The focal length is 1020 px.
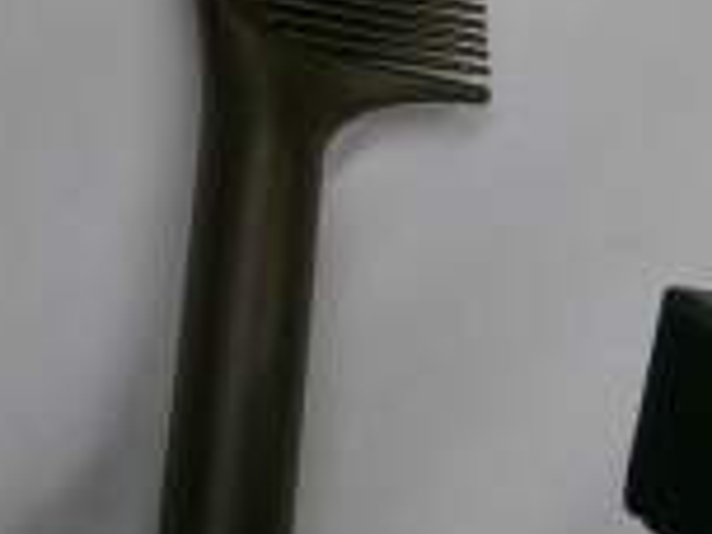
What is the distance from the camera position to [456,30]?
173mm

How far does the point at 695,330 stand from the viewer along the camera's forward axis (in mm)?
94

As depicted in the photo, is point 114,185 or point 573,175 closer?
point 114,185

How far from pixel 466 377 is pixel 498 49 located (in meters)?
0.055

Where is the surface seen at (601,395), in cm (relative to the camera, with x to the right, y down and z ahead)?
(3.8, 2.1, 17.3)

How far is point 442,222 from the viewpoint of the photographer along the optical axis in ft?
0.562

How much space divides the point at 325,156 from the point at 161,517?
0.060 metres

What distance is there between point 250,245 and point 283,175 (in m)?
0.012

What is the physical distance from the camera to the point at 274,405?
0.142 metres

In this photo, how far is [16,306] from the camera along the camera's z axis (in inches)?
5.85

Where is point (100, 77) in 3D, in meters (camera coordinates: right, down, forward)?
(-0.041, -0.030, 0.160)

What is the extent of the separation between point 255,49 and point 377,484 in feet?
0.226

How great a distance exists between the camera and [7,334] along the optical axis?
5.80 inches

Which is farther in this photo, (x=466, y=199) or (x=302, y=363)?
(x=466, y=199)

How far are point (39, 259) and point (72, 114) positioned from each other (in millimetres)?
24

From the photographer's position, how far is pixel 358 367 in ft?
0.533

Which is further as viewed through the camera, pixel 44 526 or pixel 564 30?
pixel 564 30

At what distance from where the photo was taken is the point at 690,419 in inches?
3.71

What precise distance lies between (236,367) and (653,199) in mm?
81

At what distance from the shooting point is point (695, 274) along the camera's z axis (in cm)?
18.3

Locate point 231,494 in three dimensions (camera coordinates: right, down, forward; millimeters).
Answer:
(-17, 31, 136)
